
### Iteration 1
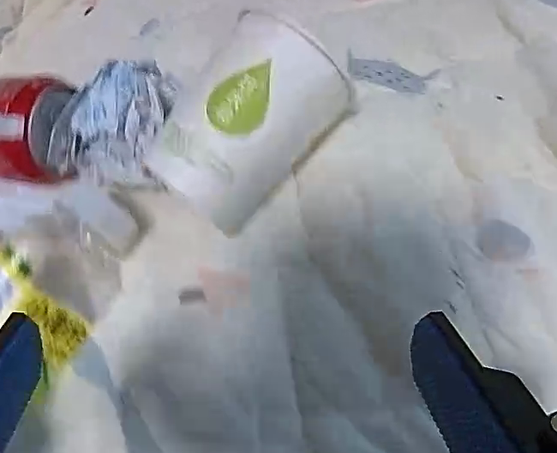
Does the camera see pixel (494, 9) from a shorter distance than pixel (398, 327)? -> No
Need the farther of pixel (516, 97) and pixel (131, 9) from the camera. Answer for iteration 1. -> Pixel (131, 9)
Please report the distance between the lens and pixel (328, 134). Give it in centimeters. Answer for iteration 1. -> 26.1cm

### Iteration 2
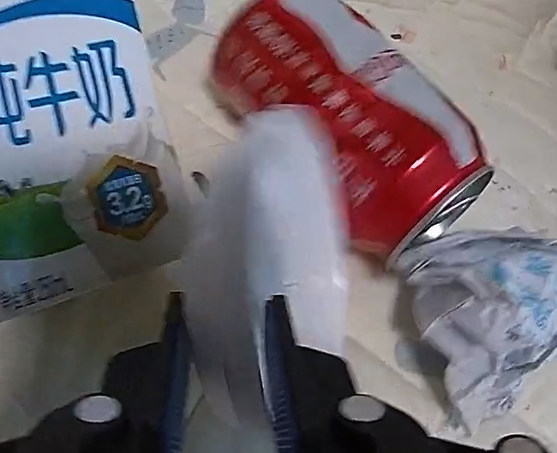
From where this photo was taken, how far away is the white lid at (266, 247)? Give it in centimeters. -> 11.1cm
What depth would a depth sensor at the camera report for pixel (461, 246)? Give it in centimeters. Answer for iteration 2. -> 16.4cm
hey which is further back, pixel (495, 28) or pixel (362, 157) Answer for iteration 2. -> Pixel (495, 28)

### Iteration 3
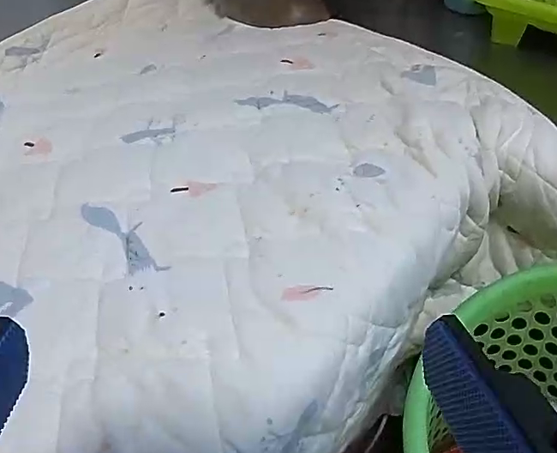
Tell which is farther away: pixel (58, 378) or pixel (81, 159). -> Pixel (81, 159)
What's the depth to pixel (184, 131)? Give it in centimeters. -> 44.3cm
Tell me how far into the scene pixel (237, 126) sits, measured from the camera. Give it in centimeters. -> 44.0cm
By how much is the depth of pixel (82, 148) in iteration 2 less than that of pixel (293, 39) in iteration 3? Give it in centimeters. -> 45.3cm
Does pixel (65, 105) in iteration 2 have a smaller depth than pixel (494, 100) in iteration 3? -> Yes
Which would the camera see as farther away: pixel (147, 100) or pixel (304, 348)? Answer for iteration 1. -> Pixel (147, 100)
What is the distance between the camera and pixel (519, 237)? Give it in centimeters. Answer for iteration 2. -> 16.7cm
